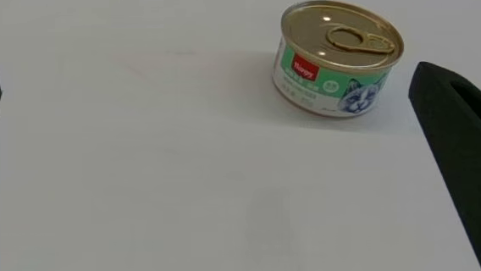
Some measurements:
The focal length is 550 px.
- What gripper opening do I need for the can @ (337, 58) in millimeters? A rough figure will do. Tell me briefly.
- 62 mm or so.
